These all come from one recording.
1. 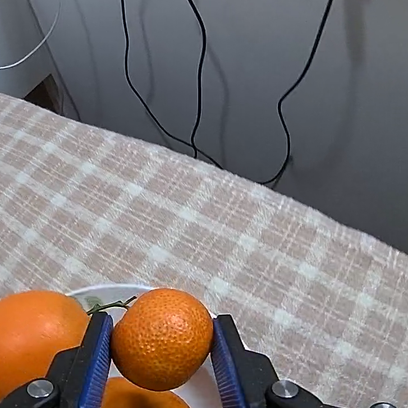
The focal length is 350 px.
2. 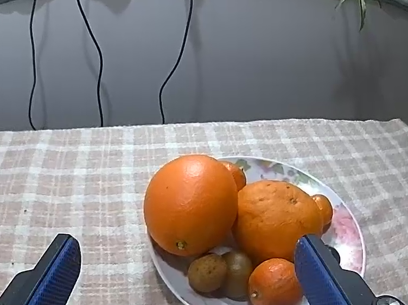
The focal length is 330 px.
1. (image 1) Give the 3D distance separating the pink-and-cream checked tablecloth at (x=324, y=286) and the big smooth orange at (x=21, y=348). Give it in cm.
19.2 centimeters
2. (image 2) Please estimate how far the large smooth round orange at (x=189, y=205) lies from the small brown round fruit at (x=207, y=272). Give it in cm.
4.7 centimeters
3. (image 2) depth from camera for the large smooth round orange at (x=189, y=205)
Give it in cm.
20.4 centimeters
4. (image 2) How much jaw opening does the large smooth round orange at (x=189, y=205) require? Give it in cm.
6.5 centimeters
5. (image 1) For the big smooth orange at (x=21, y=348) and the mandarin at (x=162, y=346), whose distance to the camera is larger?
the big smooth orange
